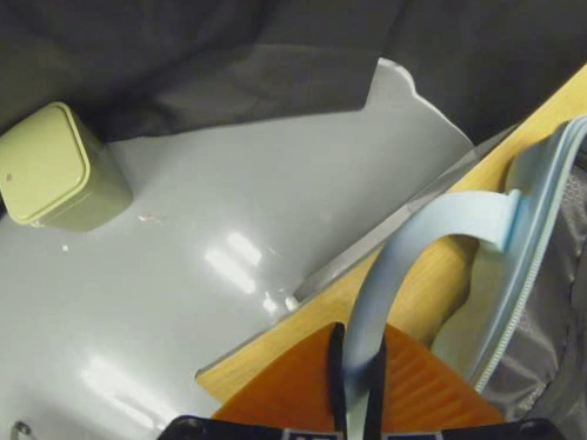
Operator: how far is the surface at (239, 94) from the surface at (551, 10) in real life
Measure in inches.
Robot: 26.4 inches
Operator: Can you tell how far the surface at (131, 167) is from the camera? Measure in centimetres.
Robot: 82.6 centimetres
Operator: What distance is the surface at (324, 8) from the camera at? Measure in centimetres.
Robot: 58.6 centimetres
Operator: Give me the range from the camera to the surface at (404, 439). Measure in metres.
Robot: 0.070 metres
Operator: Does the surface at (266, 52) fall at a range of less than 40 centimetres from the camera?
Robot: No
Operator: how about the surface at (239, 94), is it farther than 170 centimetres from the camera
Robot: No
